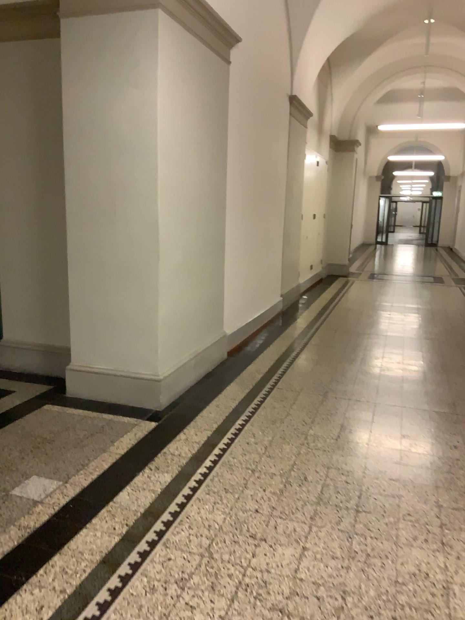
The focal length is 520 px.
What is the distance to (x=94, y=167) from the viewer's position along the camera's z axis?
3.71m

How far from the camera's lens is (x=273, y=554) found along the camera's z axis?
2299 mm

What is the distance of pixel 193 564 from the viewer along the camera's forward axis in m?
2.22

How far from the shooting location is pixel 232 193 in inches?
189

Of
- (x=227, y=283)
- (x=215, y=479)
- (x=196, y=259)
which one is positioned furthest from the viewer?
(x=227, y=283)

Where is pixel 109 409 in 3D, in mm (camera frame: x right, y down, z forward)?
(-908, 786, 3842)

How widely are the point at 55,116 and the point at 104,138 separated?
838 mm

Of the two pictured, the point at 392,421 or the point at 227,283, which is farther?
the point at 227,283

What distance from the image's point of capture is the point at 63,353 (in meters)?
4.58

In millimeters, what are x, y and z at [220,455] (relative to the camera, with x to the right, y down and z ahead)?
(-69, 943, 3215)

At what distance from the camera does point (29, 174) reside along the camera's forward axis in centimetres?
437

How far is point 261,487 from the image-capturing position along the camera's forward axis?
9.41ft

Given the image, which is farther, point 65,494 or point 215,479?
point 215,479

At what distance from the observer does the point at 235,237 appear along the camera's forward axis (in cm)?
495

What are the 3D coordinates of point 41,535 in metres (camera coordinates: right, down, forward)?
(-0.88, 1.07, 2.38)

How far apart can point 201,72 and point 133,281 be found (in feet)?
5.84

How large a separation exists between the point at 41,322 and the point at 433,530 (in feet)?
11.6

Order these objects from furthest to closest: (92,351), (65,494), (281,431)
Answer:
(92,351) → (281,431) → (65,494)

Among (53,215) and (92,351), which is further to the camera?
(53,215)

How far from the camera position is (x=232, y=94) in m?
4.64

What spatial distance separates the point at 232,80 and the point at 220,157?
2.28ft

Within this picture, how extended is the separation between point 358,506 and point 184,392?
189cm

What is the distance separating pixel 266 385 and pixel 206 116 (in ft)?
7.63
